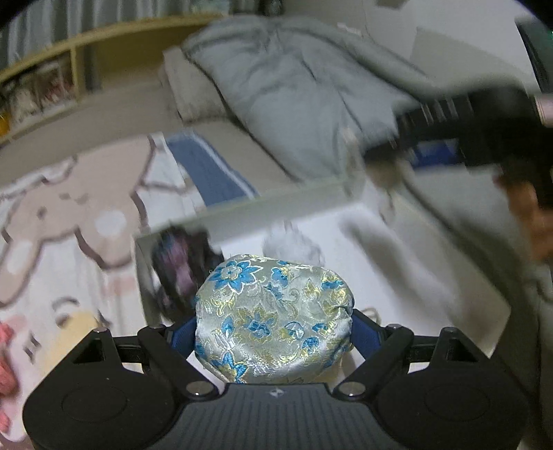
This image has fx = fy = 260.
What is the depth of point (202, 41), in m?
0.516
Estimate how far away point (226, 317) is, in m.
0.121
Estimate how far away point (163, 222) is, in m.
0.300
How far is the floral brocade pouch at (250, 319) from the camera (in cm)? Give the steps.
Actual size ≈ 7.9 cm
Edge pixels: (196, 318), (351, 321)
Apparent size = √((351 − 196)² + (321 − 318)²) = 155 px
Distance = focal length × actual size ÷ apparent size = 260 × 7.9 ÷ 155 = 13.3 cm
